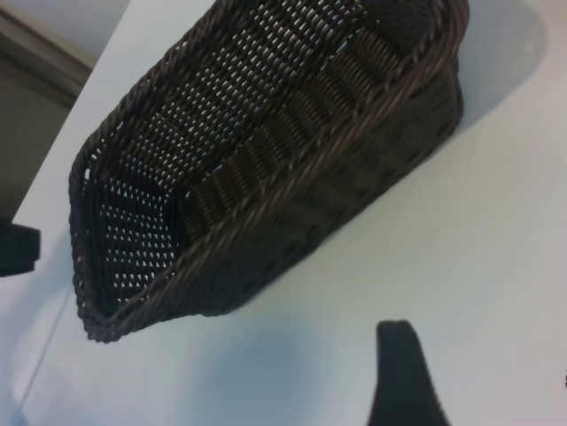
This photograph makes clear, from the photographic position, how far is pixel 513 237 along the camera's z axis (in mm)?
248

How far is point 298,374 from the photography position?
284mm

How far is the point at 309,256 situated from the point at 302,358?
2.74 inches

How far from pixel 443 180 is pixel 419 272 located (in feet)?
0.201

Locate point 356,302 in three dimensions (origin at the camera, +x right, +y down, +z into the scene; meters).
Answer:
(0.044, 0.062, 0.283)

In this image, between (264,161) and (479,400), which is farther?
(264,161)

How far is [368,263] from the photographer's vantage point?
0.954ft

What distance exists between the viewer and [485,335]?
9.21 inches

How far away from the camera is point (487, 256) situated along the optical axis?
25.1 cm

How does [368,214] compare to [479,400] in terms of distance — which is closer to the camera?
[479,400]

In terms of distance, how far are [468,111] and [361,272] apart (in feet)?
0.414

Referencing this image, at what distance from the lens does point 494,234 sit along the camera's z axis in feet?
0.835

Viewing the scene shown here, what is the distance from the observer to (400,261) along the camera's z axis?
27.9 cm

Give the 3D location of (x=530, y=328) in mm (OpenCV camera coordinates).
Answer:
(119, 61, 225)

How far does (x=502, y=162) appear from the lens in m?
0.271

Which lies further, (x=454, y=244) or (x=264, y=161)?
(x=264, y=161)

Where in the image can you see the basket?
(266,177)

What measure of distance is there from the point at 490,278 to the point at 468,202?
0.158ft
